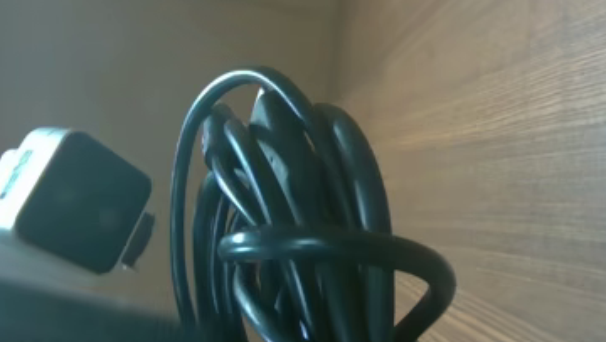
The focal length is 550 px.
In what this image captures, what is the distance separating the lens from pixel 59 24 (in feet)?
3.033

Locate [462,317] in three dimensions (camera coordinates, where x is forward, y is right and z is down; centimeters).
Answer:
(41.0, 12.2, 11.2)

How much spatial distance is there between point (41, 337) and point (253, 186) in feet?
0.224

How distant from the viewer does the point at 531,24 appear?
1.155 ft

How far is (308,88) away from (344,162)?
870mm

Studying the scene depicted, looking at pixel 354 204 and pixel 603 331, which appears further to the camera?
pixel 603 331

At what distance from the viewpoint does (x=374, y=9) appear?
0.732m

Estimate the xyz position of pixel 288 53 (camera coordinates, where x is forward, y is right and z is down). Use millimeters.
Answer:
(950, -22, -204)

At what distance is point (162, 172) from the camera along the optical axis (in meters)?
0.928

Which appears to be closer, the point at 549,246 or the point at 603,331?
the point at 603,331

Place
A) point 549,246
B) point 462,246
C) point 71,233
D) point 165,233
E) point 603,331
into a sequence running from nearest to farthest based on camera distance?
point 71,233, point 603,331, point 549,246, point 462,246, point 165,233

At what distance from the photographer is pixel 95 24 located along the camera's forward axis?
3.043 feet

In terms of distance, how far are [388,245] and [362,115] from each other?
0.664m

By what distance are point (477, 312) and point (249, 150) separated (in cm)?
33.7

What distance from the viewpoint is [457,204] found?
43.7 centimetres

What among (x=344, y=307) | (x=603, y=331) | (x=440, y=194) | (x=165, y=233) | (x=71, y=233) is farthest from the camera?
(x=165, y=233)

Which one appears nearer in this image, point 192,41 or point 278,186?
point 278,186

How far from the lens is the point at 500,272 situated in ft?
1.187

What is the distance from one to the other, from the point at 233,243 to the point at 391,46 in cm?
58.6

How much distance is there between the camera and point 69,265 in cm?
19.5

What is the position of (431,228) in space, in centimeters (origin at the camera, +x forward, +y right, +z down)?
(47.8, 11.5, 5.1)

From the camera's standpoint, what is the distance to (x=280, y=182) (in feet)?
0.309
